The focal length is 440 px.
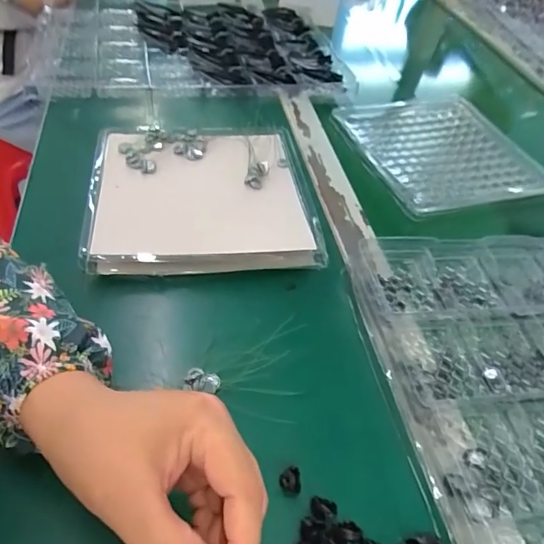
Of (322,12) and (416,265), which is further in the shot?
(322,12)

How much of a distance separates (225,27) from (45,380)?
2.328 feet

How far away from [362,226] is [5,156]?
3.291 ft

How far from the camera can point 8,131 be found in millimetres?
985

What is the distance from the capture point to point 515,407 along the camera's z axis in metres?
0.324

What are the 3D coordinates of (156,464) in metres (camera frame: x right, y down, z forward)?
(-0.049, 0.080, 0.180)

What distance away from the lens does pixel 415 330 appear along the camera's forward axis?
1.169ft

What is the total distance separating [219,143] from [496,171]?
13.70 inches

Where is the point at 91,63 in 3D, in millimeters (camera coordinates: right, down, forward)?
(-268, -309, 641)

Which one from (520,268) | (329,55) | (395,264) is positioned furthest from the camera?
(329,55)

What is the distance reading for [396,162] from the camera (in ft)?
1.844

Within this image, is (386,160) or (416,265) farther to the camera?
(386,160)

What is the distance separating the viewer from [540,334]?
0.384 m

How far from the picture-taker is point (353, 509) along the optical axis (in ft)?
0.929

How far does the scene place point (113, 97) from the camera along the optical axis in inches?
22.36

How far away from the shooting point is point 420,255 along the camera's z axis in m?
0.405

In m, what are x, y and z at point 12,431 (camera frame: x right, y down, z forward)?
(-0.136, 0.084, 0.218)

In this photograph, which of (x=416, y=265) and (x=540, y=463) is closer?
(x=540, y=463)

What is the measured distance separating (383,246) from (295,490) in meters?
0.219

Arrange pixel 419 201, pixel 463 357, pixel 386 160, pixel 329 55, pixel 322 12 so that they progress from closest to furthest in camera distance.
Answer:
1. pixel 463 357
2. pixel 419 201
3. pixel 386 160
4. pixel 329 55
5. pixel 322 12

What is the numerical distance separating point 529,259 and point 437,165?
0.186 meters

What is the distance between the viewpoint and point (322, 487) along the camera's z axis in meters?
0.289

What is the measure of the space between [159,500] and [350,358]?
8.45 inches
